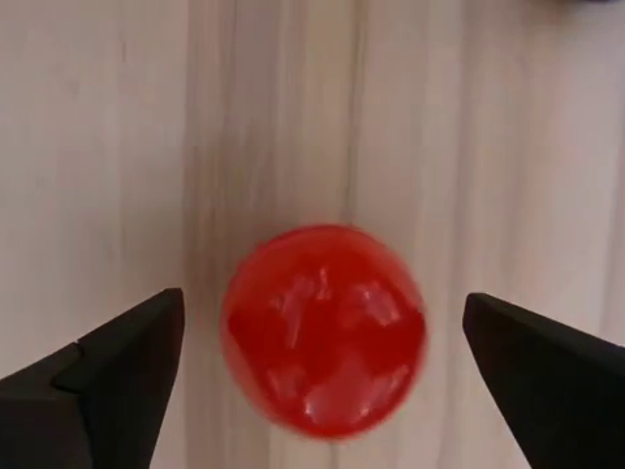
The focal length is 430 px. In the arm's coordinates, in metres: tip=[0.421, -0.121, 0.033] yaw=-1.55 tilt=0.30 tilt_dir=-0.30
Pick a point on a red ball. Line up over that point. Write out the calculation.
Red ball: pixel (324, 330)
Where the gripper would land: (323, 311)
Offset right in the image ≈ -0.001 m
Offset up in the image ≈ -0.002 m
Image right, in the arm's axes = (cos(yaw), sin(yaw)) = (cos(-1.55), sin(-1.55)) = (0.021, -1.000)
Image up, in the arm's axes = (-sin(yaw), cos(yaw)) = (1.000, 0.021)
Move = offset right * image right + offset up * image up = -0.001 * (0.021, -1.000) + (-0.002) * (1.000, 0.021) = (-0.002, 0.001) m
New position = tip + move = (0.421, -0.121) + (-0.002, 0.001) = (0.419, -0.120) m
Distance to move = sqrt((-0.002)^2 + 0.001^2) = 0.002 m
Lined up to begin with (within 0.02 m)? 0.002 < 0.02, so yes
